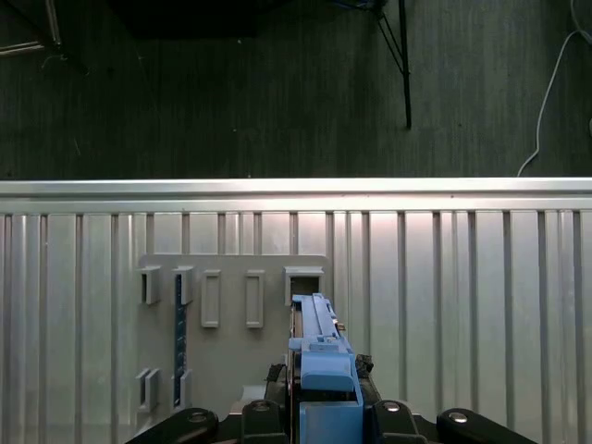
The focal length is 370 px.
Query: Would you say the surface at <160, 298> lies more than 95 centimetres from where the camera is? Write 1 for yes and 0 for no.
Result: 0
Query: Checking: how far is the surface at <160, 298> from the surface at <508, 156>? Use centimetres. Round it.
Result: ~124 centimetres.
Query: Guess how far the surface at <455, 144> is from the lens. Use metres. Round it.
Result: ~1.22 metres.
